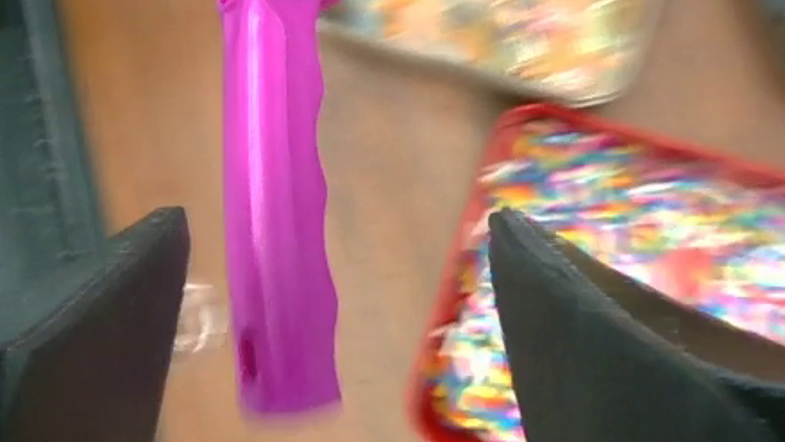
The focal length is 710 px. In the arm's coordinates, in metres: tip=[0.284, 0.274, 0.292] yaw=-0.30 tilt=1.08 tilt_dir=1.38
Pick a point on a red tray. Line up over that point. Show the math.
Red tray: at (447, 439)
Where the gripper would land: (439, 254)
Offset right in the image ≈ 0.004 m
Offset up in the image ≈ -0.099 m
Image right, in the arm's axes = (cos(yaw), sin(yaw)) = (cos(-0.30), sin(-0.30)) = (0.955, -0.296)
Image up, in the arm's axes = (-sin(yaw), cos(yaw)) = (0.296, 0.955)
Move = offset right * image right + offset up * image up = 0.004 * (0.955, -0.296) + (-0.099) * (0.296, 0.955) = (-0.025, -0.096) m
Goal = tip + move = (0.284, 0.274) + (-0.025, -0.096) = (0.259, 0.178) m
Length of the move = sqrt((-0.025)^2 + (-0.096)^2) = 0.099 m
Already lined up (within 0.02 m)? 0.099 >= 0.02, so no
